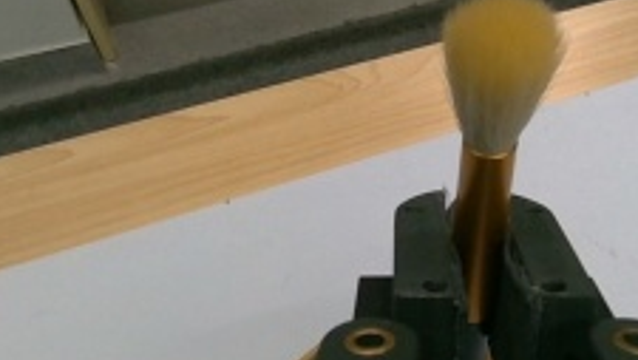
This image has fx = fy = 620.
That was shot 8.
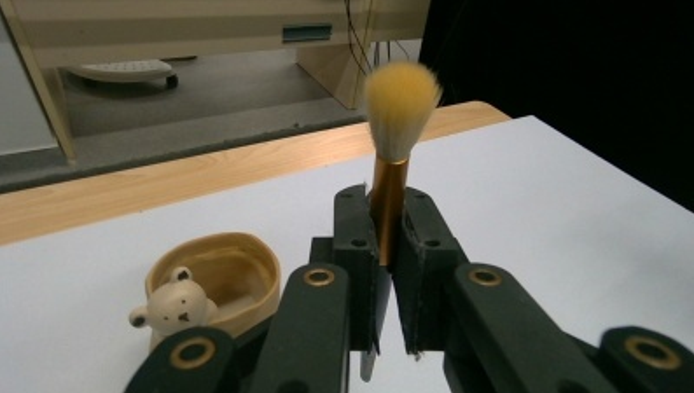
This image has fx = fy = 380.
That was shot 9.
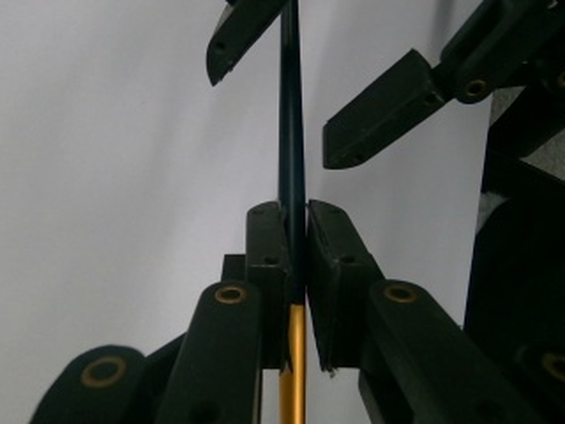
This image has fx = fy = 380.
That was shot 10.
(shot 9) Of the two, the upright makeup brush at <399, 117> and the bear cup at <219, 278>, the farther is the bear cup.
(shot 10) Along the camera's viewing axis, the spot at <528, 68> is 0.105 m out.
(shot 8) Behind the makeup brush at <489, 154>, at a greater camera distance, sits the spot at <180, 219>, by 0.212 m.
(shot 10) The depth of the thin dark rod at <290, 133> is 0.096 m.
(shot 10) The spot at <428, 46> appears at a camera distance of 0.252 m.
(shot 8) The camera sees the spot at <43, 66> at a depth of 1.370 m.
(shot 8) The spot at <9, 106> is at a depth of 1.327 m.
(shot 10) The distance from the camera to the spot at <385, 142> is 0.125 m.
